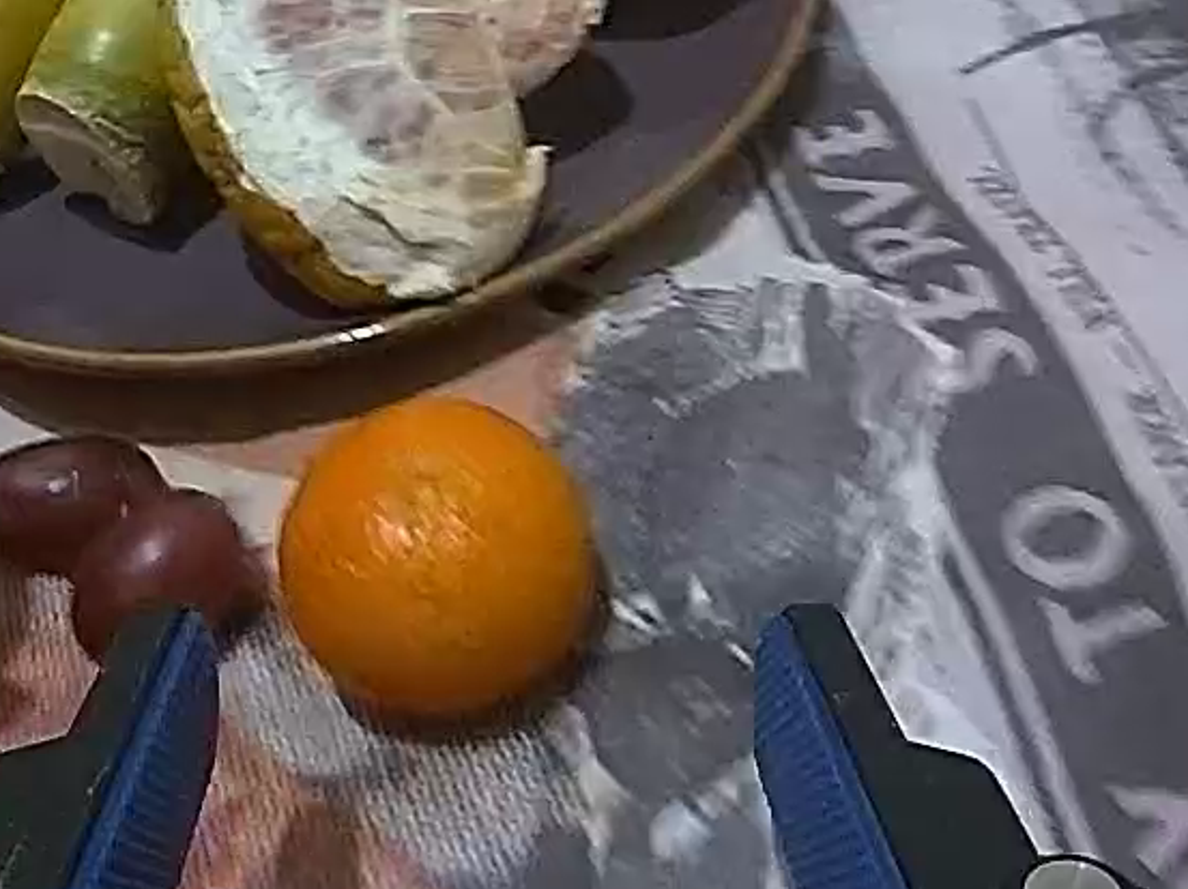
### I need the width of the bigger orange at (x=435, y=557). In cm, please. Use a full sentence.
A gripper closing on the bigger orange at (x=435, y=557) needs an opening of about 3.7cm.

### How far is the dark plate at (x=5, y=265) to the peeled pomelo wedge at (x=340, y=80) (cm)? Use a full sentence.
A straight line from the dark plate at (x=5, y=265) to the peeled pomelo wedge at (x=340, y=80) would be 7.4cm long.

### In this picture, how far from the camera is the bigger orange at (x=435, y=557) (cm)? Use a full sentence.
From where the picture was taken, the bigger orange at (x=435, y=557) is about 14.4cm away.

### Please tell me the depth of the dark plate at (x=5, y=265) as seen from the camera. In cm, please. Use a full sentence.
The camera sees the dark plate at (x=5, y=265) at a depth of 21.9cm.

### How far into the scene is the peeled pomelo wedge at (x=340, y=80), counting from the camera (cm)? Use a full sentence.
The peeled pomelo wedge at (x=340, y=80) appears at a camera distance of 18.5cm.

